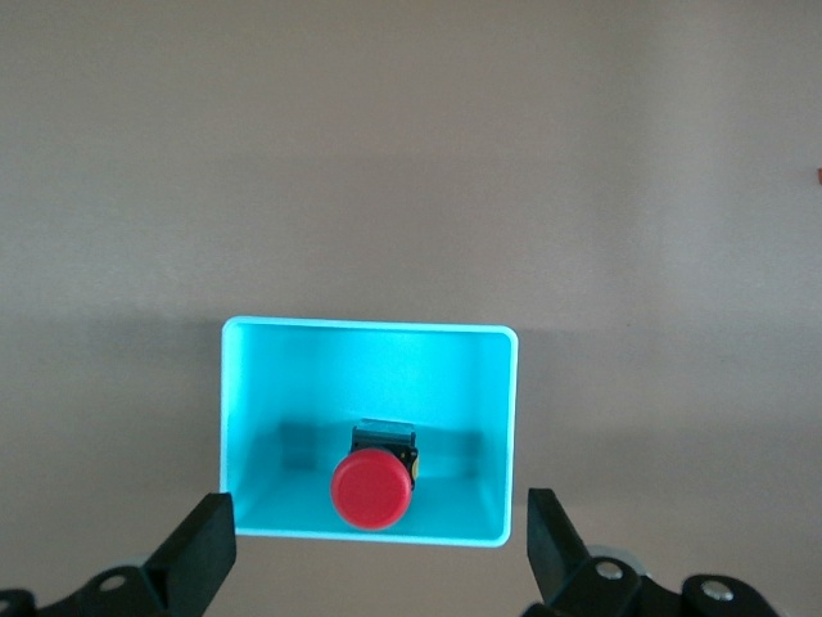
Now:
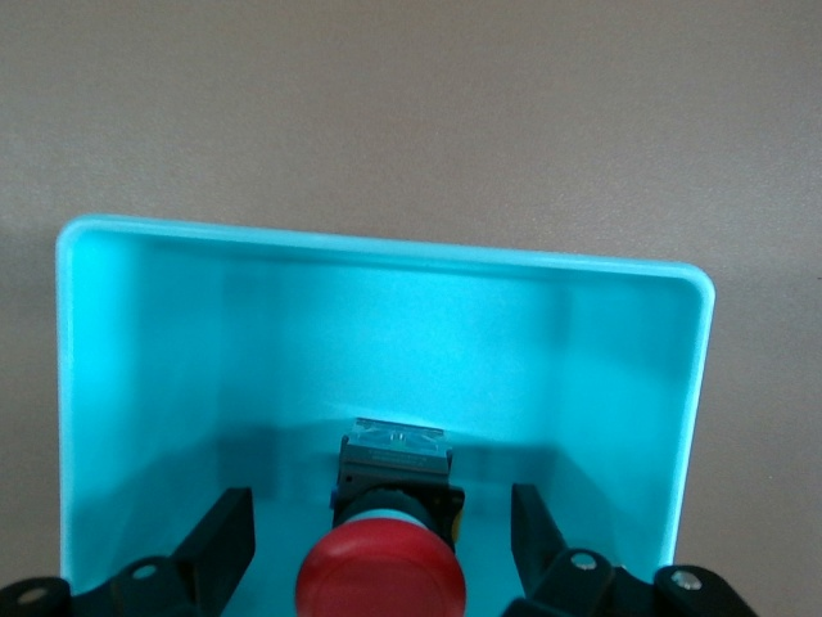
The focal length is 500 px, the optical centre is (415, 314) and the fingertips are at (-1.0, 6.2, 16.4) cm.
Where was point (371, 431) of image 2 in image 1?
[369, 424]
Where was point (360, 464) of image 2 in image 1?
[362, 437]
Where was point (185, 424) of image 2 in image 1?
[267, 421]
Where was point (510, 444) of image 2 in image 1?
[452, 431]
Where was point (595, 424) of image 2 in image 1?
[490, 414]
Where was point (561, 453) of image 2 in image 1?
[483, 435]
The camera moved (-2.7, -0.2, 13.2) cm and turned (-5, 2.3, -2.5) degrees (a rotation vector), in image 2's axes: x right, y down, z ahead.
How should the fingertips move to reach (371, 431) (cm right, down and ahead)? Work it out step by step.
Same point in image 1: (369, 424)
Lens distortion: small
With the camera's turn undone = (369, 424) rotated by (5, -2.3, 2.5) degrees = (346, 377)
Parallax in y = 377 − 431 = -54 px
Pixels from centre = 377 − 314 = 63 px
Depth = (focal length × move down − pixels from centre × move ahead) ÷ parallax = (500 × (-0.2) − 63 × 13.2) ÷ (-54) = (-100 − 831.6) ÷ (-54) = -931.6 ÷ (-54) = 17.3 cm
Right of the camera = (x − centre x) × depth ÷ focal length = (371 − 415) × 17.3 ÷ 500 = -1.5 cm
Down from the camera = (y − centre y) × depth ÷ focal length = (431 − 314) × 17.3 ÷ 500 = 4.0 cm
From the fingertips = (right, down, depth) − fingertips = (-1.5, 4.0, 17.3) − (-1.0, 6.2, 16.4) = (-0.5, -2.2, 0.9) cm
Is that point where the fingertips would close? no
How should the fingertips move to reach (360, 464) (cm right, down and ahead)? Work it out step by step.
Same point in image 1: (362, 437)
Lens distortion: small
With the camera's turn undone = (362, 437) rotated by (5, -2.3, 2.5) degrees = (338, 389)
Parallax in y = 389 − 464 = -75 px
Pixels from centre = 389 − 314 = 75 px
Depth = (focal length × move down − pixels from centre × move ahead) ÷ parallax = (500 × (-0.2) − 75 × 13.2) ÷ (-75) = (-100 − 990) ÷ (-75) = -1090 ÷ (-75) = 14.5 cm
Right of the camera = (x − centre x) × depth ÷ focal length = (360 − 415) × 14.5 ÷ 500 = -1.6 cm
Down from the camera = (y − centre y) × depth ÷ focal length = (464 − 314) × 14.5 ÷ 500 = 4.3 cm
From the fingertips = (right, down, depth) − fingertips = (-1.6, 4.3, 14.5) − (-1.0, 6.2, 16.4) = (-0.6, -1.9, -1.9) cm
Is that point where the fingertips would close? no
